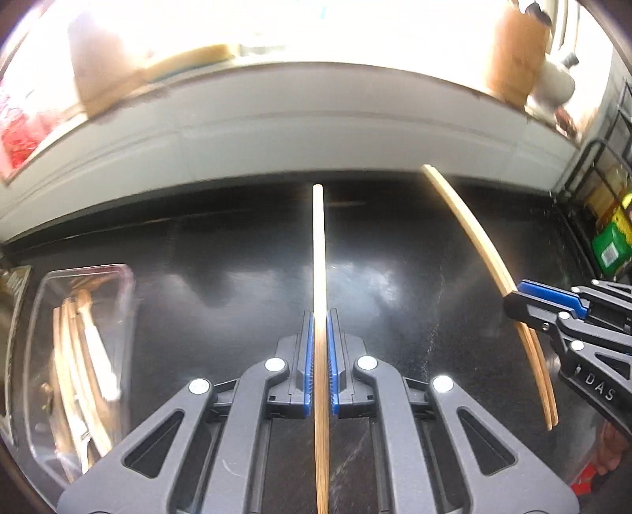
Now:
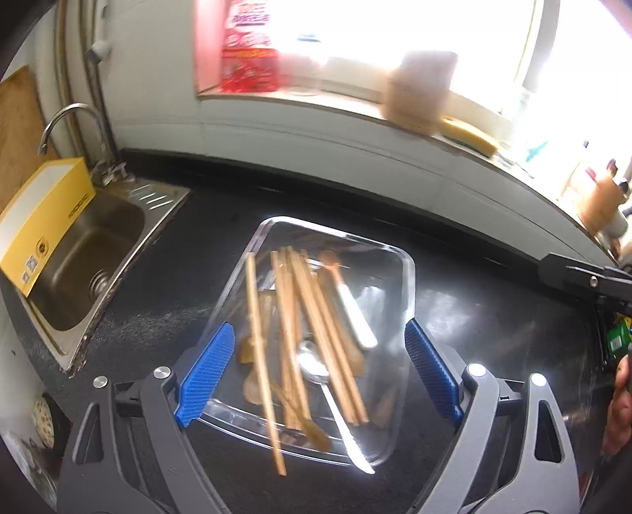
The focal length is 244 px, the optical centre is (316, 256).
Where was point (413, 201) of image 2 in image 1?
[169, 181]
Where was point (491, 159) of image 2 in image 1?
[228, 62]
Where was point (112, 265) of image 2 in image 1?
out of view
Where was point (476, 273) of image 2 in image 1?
[294, 238]
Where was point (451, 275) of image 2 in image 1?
[239, 261]
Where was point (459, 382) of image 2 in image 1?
on the gripper
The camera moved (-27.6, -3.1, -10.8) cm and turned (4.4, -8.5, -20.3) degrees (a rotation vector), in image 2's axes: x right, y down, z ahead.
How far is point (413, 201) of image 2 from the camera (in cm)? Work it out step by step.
Match in image 1: (169, 181)
Lens distortion: too large to triangulate
Depth ≈ 39.6 cm
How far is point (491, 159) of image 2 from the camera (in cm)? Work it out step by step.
Match in image 1: (228, 62)
Lens distortion: too large to triangulate
Depth ≈ 30.0 cm
